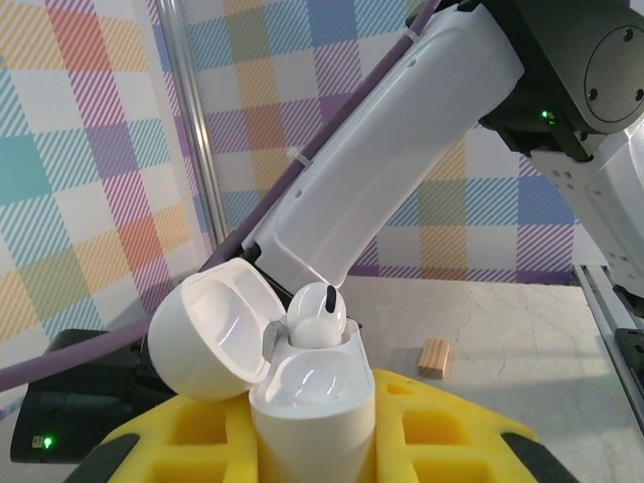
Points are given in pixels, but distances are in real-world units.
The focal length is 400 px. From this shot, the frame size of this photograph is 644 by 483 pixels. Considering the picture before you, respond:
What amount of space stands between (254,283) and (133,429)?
0.04 m

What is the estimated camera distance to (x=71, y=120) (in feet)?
2.07

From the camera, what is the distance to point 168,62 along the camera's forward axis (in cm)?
82.3

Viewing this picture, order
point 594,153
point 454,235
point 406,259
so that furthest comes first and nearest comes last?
point 406,259, point 454,235, point 594,153

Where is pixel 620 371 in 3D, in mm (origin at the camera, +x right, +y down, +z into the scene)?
(341, 145, 438)

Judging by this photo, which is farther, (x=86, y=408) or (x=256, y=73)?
(x=256, y=73)

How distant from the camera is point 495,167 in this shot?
2.258ft

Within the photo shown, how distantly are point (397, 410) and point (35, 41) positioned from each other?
742 mm

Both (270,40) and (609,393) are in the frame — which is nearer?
(609,393)

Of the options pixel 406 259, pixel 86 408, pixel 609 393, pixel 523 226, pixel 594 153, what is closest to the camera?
pixel 86 408

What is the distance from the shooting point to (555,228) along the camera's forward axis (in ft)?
2.24

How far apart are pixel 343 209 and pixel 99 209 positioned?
610 millimetres

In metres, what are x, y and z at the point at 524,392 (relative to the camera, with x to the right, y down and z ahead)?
(0.228, 0.164, 0.427)

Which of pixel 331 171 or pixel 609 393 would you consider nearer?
pixel 331 171

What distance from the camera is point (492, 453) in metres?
0.06

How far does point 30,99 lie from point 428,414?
0.71m

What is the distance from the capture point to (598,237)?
1.032 ft

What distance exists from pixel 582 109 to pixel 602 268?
58.8cm

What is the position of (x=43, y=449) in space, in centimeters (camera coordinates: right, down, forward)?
(-13.7, 10.4, 19.7)

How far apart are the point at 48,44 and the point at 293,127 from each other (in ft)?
1.39

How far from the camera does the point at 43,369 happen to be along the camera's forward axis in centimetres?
15.4

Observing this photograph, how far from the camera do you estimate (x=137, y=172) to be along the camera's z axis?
751 mm

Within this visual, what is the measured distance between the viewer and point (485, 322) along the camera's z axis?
0.56 meters
